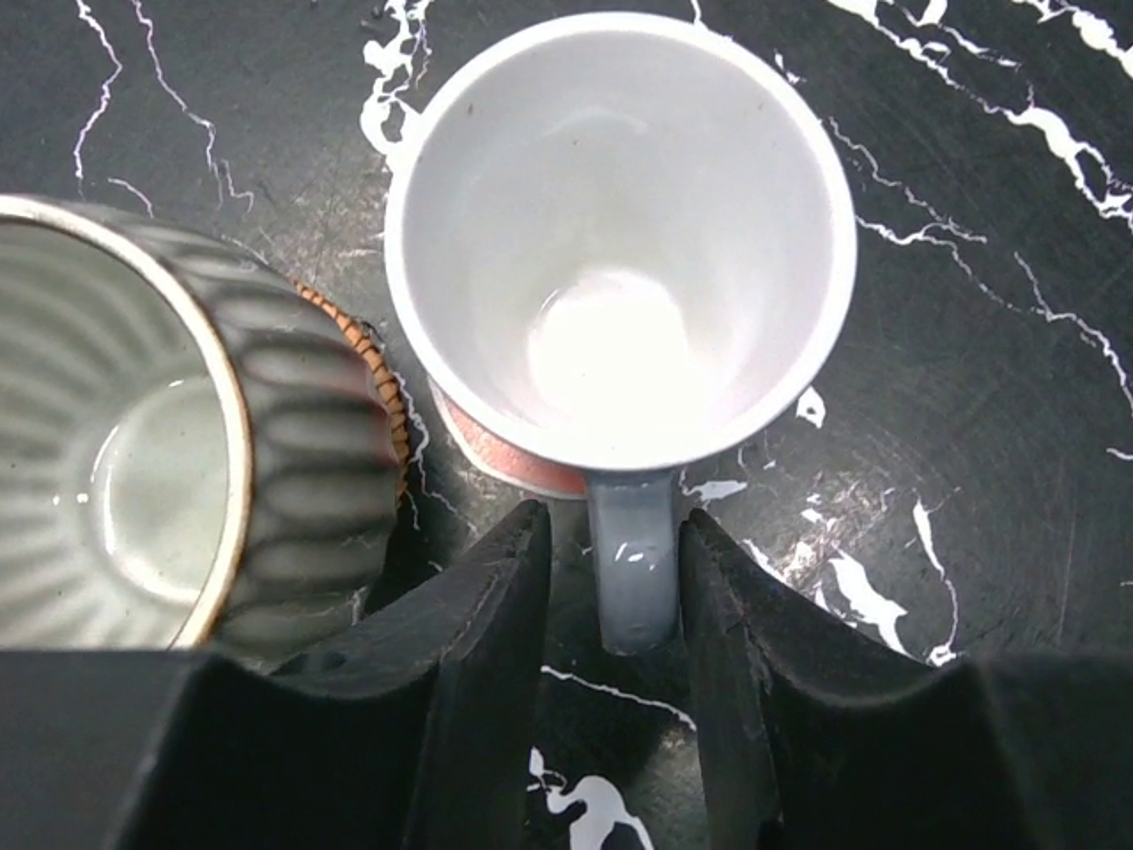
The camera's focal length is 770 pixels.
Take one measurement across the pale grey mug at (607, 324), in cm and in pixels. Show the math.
Physical span ≈ 6.4 cm
Opposite edges: (468, 415), (842, 172)
Span in pixels = √((842 - 468)² + (415 - 172)²) = 446 px
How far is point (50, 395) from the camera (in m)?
0.166
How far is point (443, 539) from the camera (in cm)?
19.4
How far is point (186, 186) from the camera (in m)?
0.201
